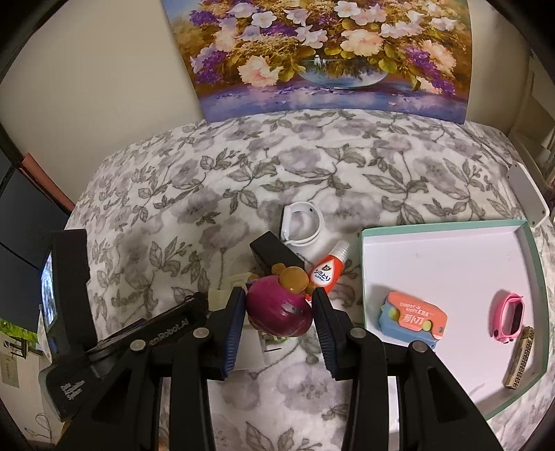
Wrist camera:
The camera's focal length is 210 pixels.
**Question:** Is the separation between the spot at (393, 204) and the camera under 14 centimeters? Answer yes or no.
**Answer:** No

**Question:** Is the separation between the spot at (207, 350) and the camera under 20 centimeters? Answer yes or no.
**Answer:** Yes

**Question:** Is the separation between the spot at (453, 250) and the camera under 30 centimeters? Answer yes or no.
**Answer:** Yes

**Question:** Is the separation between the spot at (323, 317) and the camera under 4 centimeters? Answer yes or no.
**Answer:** No

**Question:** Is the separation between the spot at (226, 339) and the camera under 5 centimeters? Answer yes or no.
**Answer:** No

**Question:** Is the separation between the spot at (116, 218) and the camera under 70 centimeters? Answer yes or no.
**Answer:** Yes

